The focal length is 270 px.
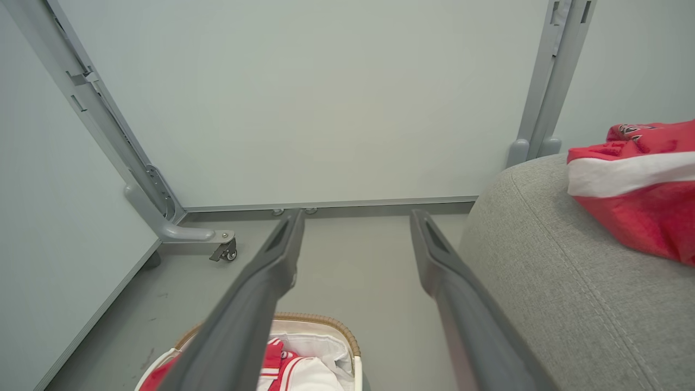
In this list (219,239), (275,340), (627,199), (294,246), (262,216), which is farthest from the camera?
(262,216)

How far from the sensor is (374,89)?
57.6cm

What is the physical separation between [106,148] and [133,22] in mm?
282

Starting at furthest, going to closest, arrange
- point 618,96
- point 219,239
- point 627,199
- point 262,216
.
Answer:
point 262,216 > point 219,239 > point 618,96 > point 627,199

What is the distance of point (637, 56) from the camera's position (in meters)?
0.483

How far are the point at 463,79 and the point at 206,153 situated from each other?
2.155ft

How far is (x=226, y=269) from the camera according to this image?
0.725 metres

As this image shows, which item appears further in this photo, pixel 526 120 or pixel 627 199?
pixel 526 120

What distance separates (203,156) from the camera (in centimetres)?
72.0

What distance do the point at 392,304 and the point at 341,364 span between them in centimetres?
20.6

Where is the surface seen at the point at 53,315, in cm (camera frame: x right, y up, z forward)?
(-56.2, -23.1, 47.4)

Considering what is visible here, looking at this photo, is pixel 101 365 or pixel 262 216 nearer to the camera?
pixel 101 365

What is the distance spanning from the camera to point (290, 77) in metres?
0.576

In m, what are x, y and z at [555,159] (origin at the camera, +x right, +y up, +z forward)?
(0.280, 0.046, 0.350)

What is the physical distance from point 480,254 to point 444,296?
1.091 feet

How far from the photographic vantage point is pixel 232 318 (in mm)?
65

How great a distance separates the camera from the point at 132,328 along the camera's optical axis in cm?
61.4

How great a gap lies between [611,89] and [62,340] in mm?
1215

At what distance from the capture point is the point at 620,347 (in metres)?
0.181

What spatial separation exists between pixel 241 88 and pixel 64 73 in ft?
1.155

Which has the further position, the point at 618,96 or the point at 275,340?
the point at 618,96

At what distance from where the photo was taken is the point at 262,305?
0.074 meters

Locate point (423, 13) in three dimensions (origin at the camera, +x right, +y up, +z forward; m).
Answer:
(0.142, 0.335, 0.485)
